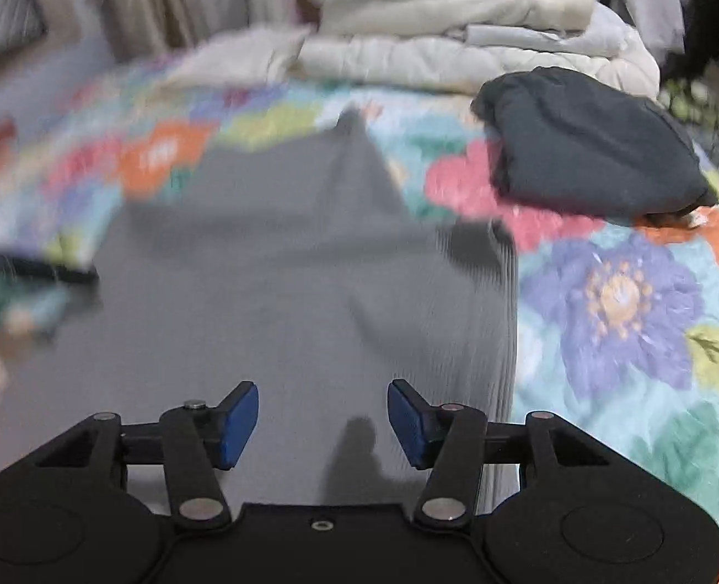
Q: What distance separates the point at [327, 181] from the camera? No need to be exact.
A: The depth is 33 cm.
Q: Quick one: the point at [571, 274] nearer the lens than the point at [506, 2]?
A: Yes
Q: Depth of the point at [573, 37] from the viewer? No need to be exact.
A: Somewhere near 39 cm.
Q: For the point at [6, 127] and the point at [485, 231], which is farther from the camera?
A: I'd go with the point at [6, 127].
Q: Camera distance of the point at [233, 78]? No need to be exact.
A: I'd say 56 cm.
